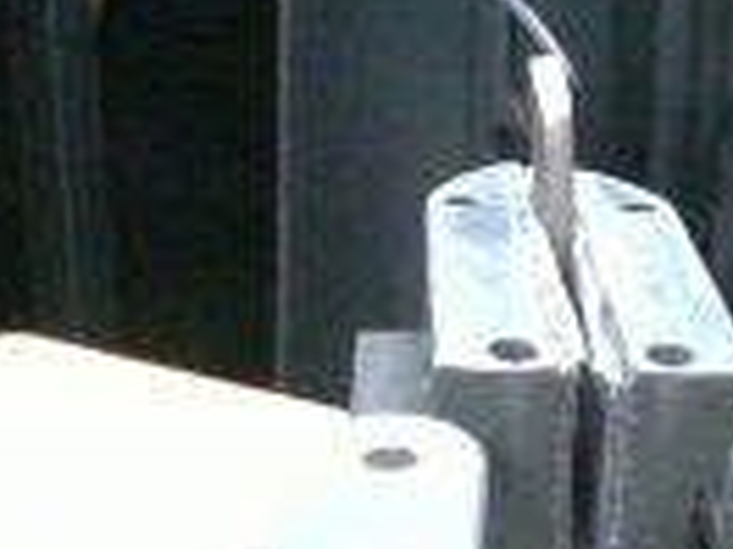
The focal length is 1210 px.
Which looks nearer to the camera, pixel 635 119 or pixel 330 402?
pixel 330 402

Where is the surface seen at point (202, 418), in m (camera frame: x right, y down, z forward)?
(-0.084, 0.074, 0.643)

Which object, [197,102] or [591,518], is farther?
[197,102]

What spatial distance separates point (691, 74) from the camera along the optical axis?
2.038m

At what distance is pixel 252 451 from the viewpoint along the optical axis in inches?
23.94

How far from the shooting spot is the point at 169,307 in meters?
1.698

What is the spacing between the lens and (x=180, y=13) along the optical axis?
1.530 metres

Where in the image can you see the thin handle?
(546, 119)

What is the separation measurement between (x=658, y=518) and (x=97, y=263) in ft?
5.313

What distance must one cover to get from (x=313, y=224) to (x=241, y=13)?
0.336 m

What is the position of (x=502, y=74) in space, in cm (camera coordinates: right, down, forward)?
(18.3, -26.7, 158.9)

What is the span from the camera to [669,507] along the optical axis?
0.079 meters

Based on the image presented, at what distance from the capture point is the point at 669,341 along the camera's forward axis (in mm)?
79

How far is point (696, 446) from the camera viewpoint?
77 mm

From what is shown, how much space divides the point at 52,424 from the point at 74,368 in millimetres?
71

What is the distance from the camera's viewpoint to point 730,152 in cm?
203.9

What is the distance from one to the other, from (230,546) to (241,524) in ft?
0.063
